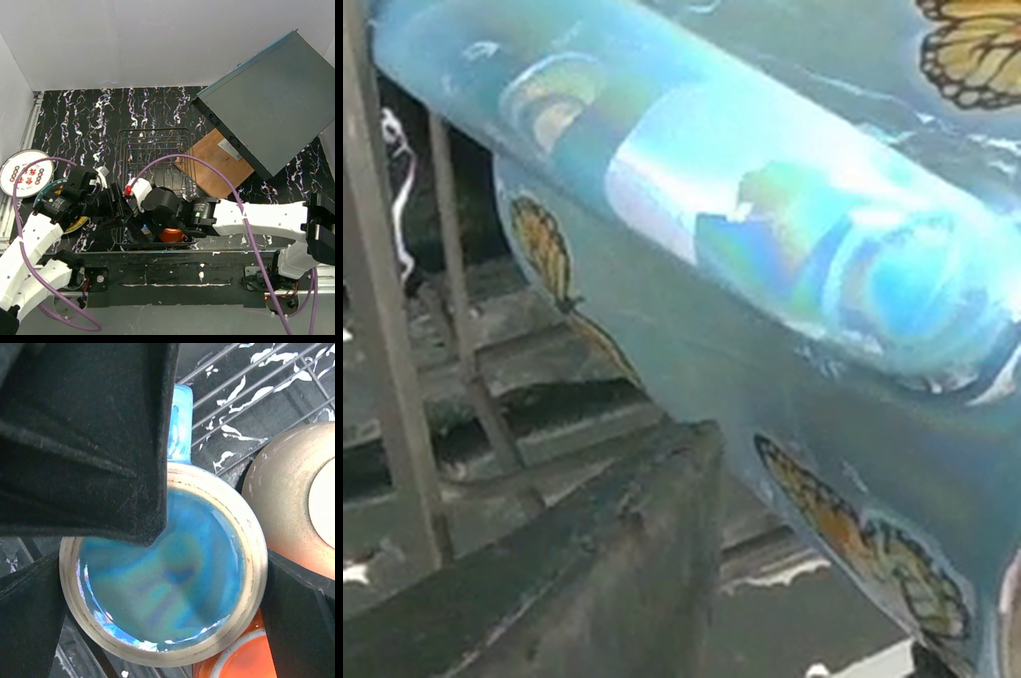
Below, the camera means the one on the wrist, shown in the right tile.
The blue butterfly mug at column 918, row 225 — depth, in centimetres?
12.1cm
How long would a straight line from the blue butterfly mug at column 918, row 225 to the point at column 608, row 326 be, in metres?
0.074m
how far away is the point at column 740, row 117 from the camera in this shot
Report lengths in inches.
4.9in
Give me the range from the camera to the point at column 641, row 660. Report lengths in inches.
4.6in
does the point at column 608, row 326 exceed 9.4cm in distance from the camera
yes
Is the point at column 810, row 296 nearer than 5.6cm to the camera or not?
no
